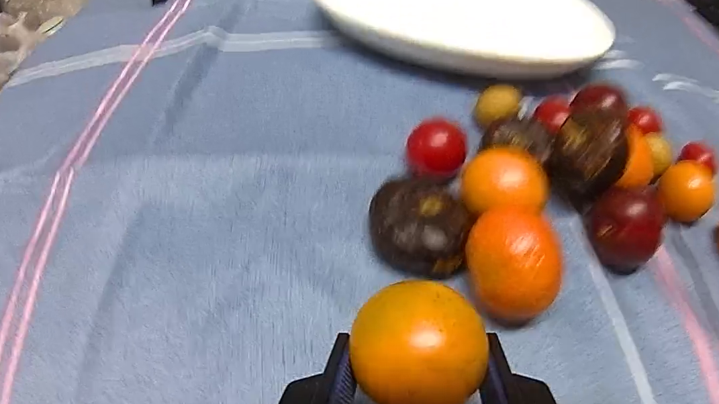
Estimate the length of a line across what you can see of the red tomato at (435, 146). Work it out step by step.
Physical size ≈ 2.8 cm
Endpoints: (407, 143), (466, 151)
Apparent size = √((466 - 407)² + (151 - 143)²) = 60 px
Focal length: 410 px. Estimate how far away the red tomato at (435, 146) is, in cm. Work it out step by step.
Distance from the camera = focal length · physical size / apparent size = 410 · 2.8 / 60 = 19.1 cm
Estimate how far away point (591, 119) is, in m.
0.175
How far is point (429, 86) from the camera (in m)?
0.251
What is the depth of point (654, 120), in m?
0.229
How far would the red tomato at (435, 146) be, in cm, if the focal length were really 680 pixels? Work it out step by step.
Distance from the camera = focal length · physical size / apparent size = 680 · 2.8 / 60 = 31.7 cm
